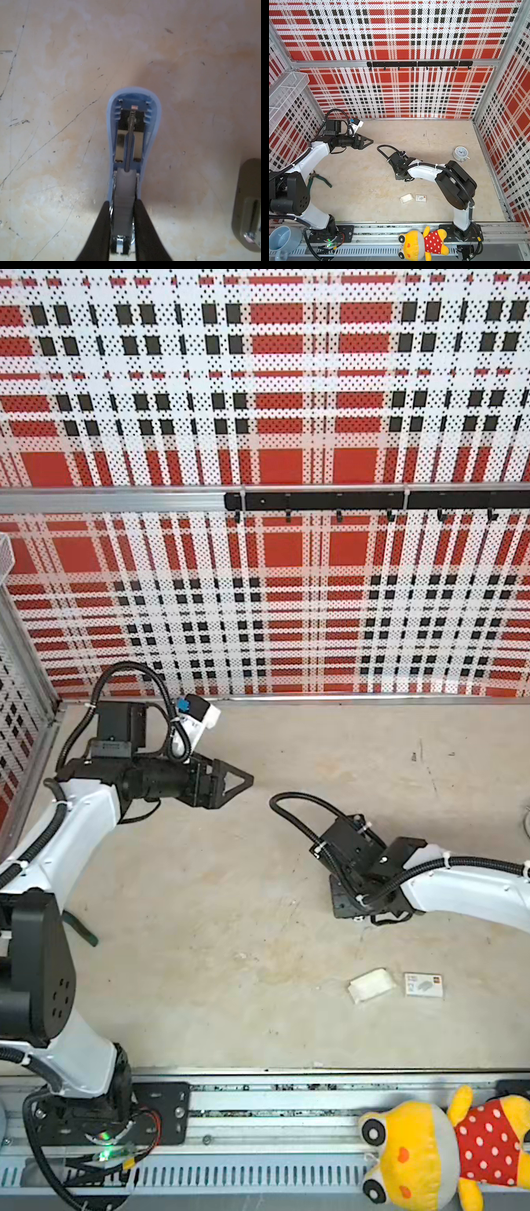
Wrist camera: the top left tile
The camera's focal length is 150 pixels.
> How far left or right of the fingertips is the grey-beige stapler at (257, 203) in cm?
10 to the right
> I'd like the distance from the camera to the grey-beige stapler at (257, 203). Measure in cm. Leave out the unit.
10
